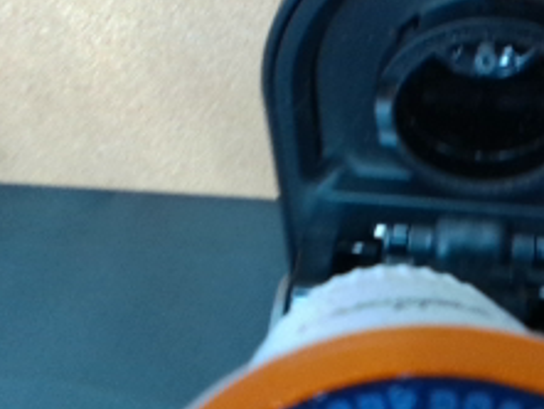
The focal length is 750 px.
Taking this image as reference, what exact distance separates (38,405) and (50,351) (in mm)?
45

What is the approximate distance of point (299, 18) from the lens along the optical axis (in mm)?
185

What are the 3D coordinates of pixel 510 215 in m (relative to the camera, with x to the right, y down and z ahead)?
(0.070, 0.003, 0.218)

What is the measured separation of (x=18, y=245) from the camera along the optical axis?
65.4 cm

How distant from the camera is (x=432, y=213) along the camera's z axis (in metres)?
0.225

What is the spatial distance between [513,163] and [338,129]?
0.168 feet

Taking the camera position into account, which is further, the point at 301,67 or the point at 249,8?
the point at 249,8

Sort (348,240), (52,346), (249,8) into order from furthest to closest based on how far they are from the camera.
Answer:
(52,346) → (249,8) → (348,240)

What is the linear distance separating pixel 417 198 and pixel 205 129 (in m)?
0.401

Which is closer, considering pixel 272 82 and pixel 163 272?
pixel 272 82

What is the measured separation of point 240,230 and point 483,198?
0.424 m

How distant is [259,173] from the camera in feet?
2.073

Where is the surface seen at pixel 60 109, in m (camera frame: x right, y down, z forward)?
(-0.170, -0.077, 0.628)

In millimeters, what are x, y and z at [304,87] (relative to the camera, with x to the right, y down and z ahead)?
(9, -32, 205)

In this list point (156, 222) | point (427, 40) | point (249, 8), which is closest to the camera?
point (427, 40)

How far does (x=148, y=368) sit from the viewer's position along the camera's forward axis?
0.546 metres

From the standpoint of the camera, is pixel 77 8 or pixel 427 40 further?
pixel 77 8

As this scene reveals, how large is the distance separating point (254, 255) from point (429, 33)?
439 mm

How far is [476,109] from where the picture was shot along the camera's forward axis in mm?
224

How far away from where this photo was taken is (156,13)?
0.537m

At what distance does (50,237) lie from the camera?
2.149 ft

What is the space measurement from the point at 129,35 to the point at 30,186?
21.6cm

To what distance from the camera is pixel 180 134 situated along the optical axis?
618mm
